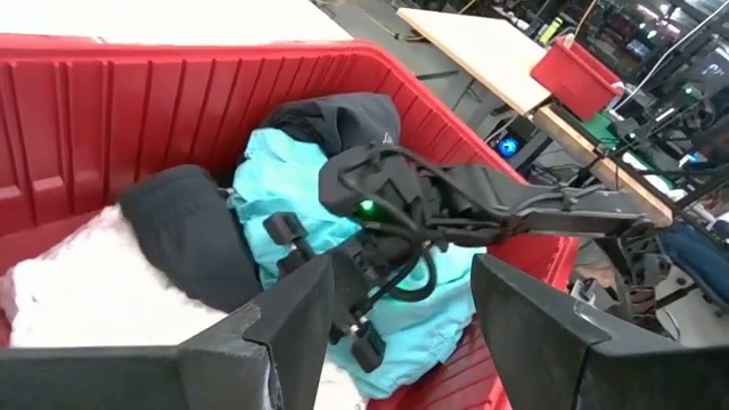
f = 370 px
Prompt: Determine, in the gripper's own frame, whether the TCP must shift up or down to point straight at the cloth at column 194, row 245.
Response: Down.

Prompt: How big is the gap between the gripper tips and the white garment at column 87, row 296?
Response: About 13.5 inches.

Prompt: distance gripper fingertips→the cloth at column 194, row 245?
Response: About 12.1 inches.

